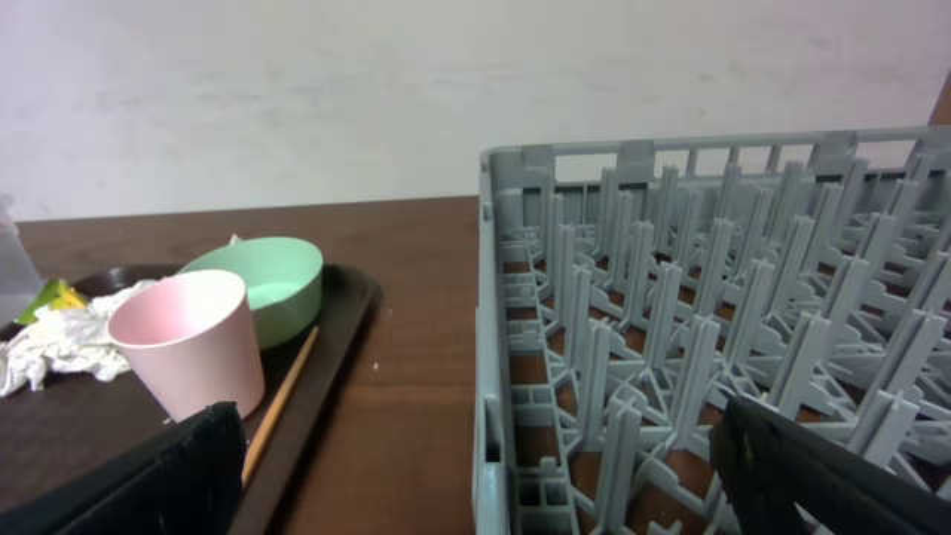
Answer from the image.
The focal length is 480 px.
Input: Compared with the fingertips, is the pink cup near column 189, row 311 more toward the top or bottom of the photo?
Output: Top
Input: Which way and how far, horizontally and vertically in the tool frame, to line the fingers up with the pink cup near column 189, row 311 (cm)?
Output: 18.6 centimetres left, 8.6 centimetres down
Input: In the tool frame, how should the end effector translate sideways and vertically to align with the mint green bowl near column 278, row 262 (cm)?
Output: 17.6 centimetres left, 10.6 centimetres down
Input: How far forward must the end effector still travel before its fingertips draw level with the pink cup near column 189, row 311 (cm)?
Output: About 20.0 centimetres
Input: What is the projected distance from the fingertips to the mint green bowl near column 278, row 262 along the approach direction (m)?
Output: About 0.323 metres
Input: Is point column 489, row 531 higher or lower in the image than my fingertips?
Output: Lower
